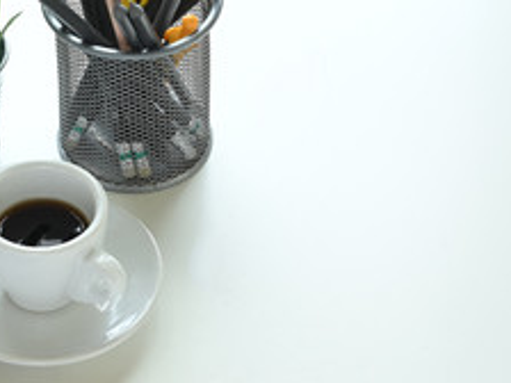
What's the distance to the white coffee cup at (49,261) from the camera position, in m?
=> 1.096 metres
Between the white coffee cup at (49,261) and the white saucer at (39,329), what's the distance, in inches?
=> 2.3 inches
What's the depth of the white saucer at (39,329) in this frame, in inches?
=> 44.9 inches
